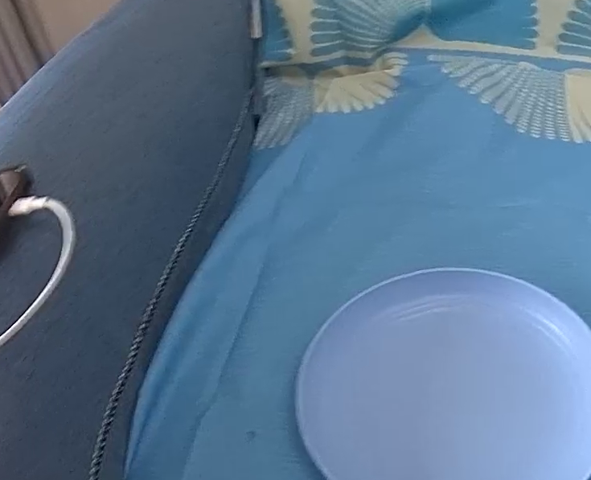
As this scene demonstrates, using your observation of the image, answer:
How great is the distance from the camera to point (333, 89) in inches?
25.48

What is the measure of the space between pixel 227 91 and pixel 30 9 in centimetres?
60.9

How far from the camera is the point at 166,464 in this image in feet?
1.19

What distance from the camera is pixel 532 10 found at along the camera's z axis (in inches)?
23.79

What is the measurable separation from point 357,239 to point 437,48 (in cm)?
28.7

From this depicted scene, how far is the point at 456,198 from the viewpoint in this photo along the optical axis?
1.635 feet

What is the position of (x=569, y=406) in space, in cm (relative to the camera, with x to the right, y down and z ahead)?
(16.7, 9.8, 32.7)

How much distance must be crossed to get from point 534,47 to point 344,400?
48.5 cm

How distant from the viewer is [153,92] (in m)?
0.48

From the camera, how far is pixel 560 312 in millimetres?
366

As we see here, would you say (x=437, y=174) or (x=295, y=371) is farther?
(x=437, y=174)

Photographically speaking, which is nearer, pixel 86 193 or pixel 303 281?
pixel 86 193

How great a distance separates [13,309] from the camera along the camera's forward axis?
299 mm

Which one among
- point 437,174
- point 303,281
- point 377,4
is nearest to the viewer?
point 303,281

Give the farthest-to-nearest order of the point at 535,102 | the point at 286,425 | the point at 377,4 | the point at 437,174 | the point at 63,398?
the point at 377,4 → the point at 535,102 → the point at 437,174 → the point at 286,425 → the point at 63,398

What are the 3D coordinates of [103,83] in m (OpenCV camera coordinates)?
(-0.159, -0.133, 0.466)

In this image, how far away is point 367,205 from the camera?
509 mm

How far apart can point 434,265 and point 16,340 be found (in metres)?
0.30

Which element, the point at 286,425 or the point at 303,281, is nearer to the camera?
the point at 286,425

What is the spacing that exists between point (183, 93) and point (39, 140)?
0.15m

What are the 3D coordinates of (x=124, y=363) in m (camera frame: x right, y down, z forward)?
(-0.116, 0.078, 0.383)

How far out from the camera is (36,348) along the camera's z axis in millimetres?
304

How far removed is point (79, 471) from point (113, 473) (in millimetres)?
38
